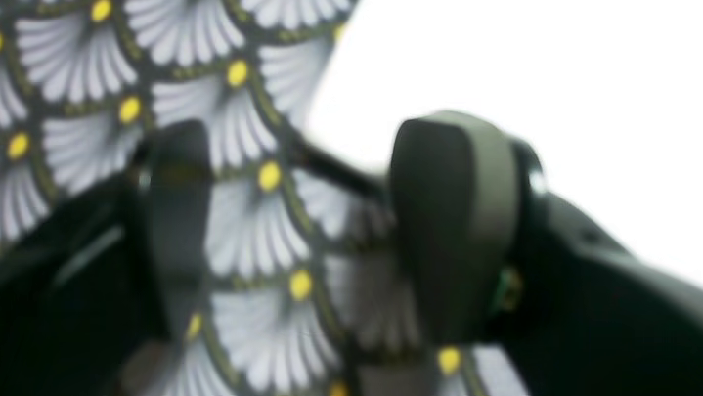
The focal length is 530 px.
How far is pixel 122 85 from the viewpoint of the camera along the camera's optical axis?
5.18 inches

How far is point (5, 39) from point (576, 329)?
14.5 centimetres

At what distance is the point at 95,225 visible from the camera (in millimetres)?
80

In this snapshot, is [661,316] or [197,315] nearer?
[661,316]

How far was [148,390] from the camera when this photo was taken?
0.125 meters

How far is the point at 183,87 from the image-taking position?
0.435 ft

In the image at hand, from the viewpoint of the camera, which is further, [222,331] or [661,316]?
[222,331]

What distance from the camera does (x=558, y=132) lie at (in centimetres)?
13.4

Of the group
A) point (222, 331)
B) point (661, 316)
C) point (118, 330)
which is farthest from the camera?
point (222, 331)

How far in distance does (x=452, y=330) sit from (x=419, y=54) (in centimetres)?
7.3

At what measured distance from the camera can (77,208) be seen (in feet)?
0.274

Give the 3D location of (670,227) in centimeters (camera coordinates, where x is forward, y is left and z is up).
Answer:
(13.3, -7.7, -0.7)

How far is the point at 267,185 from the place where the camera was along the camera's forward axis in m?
0.131

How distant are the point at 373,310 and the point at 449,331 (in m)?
0.038

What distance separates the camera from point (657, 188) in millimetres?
134

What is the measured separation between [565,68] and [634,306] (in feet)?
0.278

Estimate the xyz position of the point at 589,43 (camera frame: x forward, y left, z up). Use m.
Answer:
(0.137, -0.060, 0.039)

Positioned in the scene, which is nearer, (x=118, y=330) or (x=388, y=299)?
(x=118, y=330)

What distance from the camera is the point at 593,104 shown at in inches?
5.34

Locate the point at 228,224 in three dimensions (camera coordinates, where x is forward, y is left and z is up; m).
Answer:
(0.130, 0.031, -0.006)

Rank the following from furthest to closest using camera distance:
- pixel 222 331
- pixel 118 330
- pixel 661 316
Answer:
1. pixel 222 331
2. pixel 118 330
3. pixel 661 316

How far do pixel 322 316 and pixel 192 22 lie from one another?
0.082m

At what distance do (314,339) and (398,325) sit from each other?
0.81 inches
